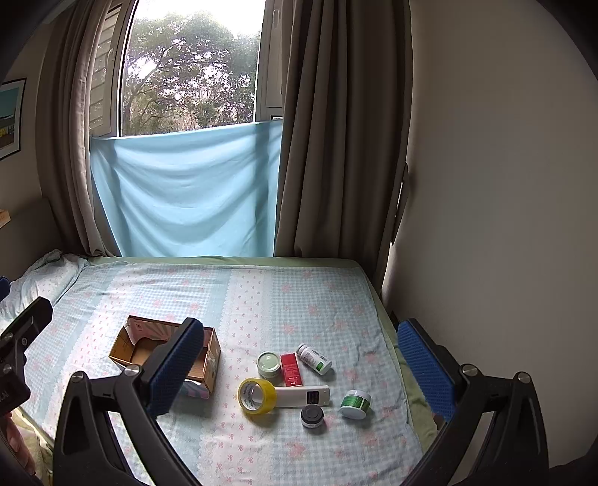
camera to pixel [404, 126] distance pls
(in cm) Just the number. 77.2
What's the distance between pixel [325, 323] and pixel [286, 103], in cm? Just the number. 82.2
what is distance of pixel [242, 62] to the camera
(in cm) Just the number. 79.6
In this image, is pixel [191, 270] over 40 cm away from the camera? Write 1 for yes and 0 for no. 1
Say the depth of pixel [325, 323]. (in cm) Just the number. 72.9
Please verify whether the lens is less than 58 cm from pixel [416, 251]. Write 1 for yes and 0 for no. 0
